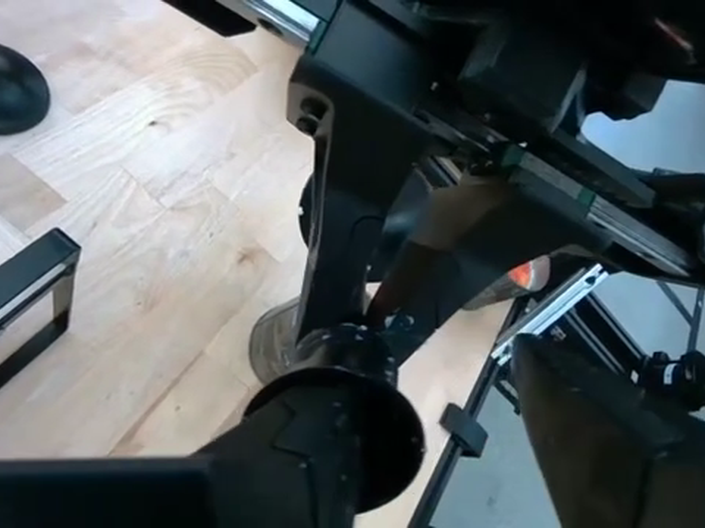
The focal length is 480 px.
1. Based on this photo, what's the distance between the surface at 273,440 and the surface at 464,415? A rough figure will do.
Somewhere around 445 millimetres.
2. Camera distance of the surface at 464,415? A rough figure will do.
It's about 469 millimetres away.
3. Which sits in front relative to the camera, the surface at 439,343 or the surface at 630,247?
It's the surface at 630,247.
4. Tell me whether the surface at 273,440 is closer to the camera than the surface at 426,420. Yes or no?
Yes.
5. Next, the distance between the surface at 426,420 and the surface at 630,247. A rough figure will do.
Approximately 366 millimetres.
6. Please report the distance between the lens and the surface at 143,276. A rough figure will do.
I'd estimate 366 millimetres.
